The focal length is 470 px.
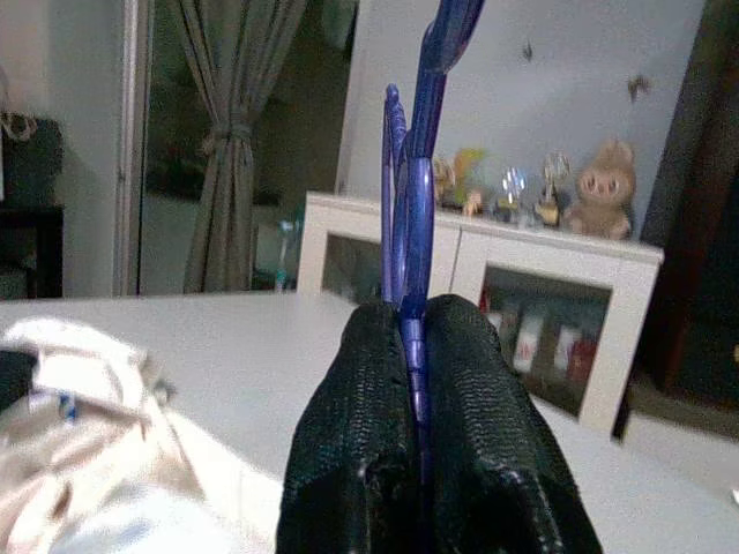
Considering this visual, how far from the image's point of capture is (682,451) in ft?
3.042

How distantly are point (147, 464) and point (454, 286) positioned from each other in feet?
2.733

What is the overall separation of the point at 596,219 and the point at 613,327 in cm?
37.9

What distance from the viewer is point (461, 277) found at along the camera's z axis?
1.037 m

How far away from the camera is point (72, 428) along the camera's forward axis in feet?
1.076

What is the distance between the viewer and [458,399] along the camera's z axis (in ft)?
0.211

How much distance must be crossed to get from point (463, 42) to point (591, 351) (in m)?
1.091

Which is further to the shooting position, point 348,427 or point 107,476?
point 107,476

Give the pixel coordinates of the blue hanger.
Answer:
(412,173)

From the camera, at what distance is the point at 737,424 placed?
0.898m

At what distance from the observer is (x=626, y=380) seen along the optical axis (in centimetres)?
95.0

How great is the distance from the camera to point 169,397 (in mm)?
470

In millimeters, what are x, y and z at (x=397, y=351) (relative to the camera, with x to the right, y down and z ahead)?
(5, 14, 78)

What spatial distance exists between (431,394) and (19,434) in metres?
0.335

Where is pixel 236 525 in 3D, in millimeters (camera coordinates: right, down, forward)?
(-68, 131, 239)

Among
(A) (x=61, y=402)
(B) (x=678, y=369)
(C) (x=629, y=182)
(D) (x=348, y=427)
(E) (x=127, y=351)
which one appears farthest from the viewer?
(C) (x=629, y=182)

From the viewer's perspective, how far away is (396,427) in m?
0.062

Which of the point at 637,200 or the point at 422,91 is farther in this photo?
the point at 637,200
